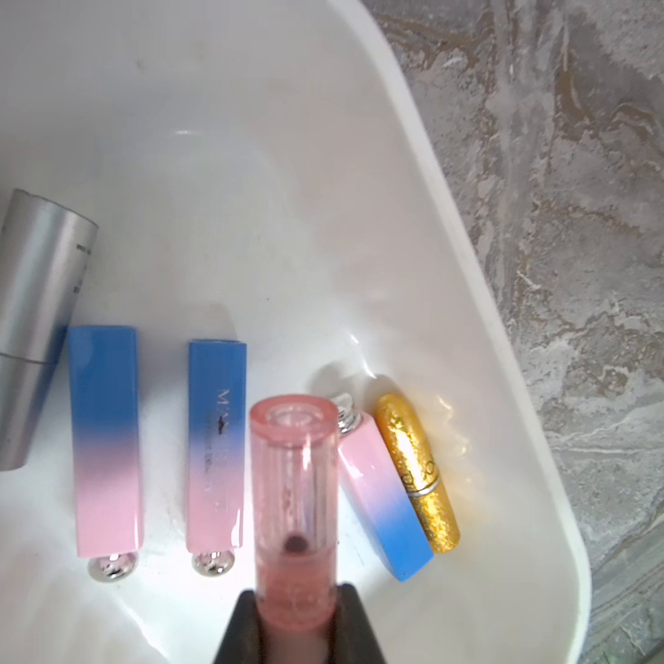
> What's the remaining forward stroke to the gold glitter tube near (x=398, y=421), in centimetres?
Along where the gripper points, the separation between its tips and the gold glitter tube near (x=398, y=421) is 7.6 cm.
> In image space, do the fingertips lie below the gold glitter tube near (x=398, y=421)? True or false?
True.
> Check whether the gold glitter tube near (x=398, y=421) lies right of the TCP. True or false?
true
